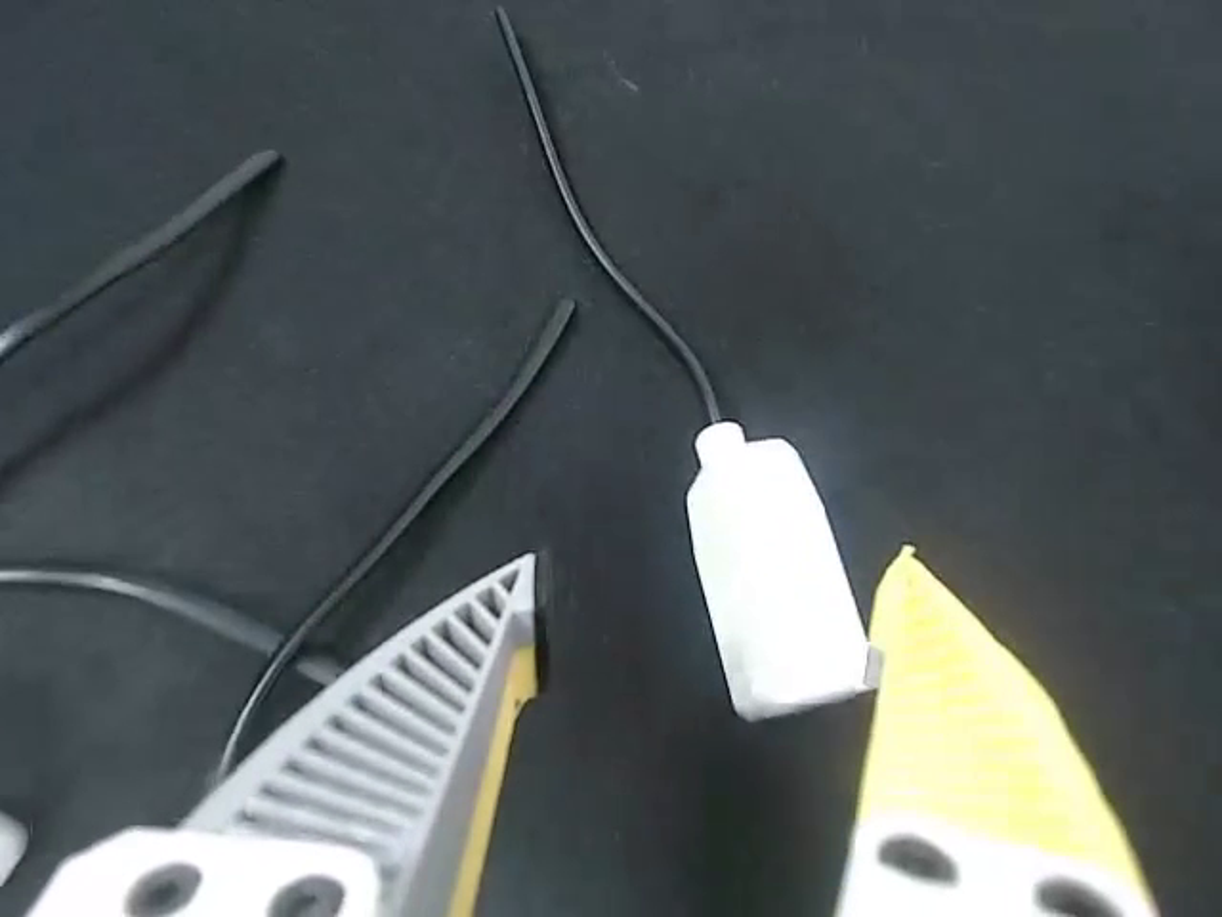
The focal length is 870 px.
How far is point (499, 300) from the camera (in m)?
0.203
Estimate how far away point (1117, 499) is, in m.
0.200
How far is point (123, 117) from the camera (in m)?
0.212
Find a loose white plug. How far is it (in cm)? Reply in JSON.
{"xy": [770, 574], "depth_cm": 16.4}
